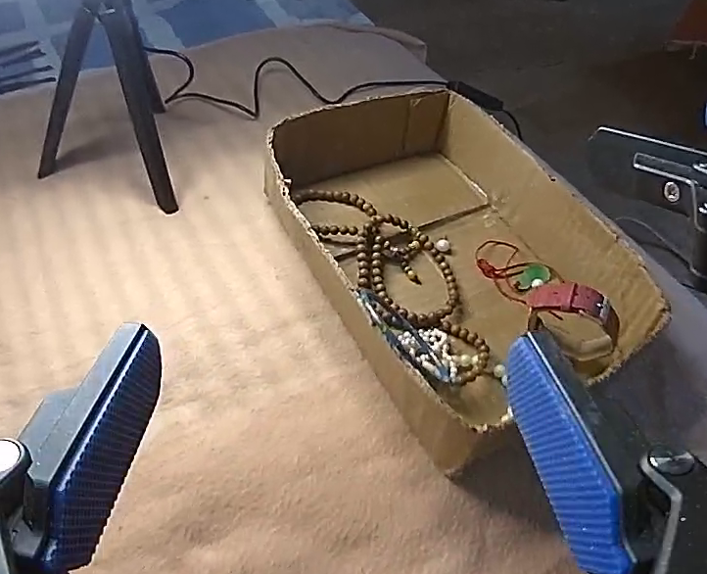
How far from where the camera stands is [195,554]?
279mm

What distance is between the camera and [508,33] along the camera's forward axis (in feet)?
4.645

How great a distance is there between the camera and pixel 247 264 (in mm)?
409

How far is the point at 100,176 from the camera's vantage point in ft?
1.480

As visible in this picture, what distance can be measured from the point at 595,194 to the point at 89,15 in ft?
2.987

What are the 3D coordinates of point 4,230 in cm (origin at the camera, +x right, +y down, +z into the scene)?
(-26.2, -3.3, 40.0)

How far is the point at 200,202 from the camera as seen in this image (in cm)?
44.6

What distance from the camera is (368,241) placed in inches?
16.11

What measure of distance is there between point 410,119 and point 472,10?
1.234 meters

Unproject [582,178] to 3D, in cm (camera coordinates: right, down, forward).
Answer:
(42.6, -18.8, 105.0)

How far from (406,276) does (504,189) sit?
0.359ft

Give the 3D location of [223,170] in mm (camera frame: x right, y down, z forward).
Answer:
(-104, -92, 471)

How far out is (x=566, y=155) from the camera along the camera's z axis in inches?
43.16

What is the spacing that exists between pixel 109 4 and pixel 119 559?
349mm

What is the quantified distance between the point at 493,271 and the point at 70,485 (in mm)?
370

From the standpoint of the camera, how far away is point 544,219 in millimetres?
419

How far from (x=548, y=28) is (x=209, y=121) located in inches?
51.04

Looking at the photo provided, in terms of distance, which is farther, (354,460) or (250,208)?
(250,208)

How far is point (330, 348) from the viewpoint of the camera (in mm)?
371

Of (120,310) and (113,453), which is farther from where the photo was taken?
(120,310)

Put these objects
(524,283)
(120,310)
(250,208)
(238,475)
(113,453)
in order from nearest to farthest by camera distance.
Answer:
(113,453), (238,475), (120,310), (524,283), (250,208)

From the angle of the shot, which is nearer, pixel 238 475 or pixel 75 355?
pixel 238 475

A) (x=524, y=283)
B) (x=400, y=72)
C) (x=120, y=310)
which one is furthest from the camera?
(x=400, y=72)
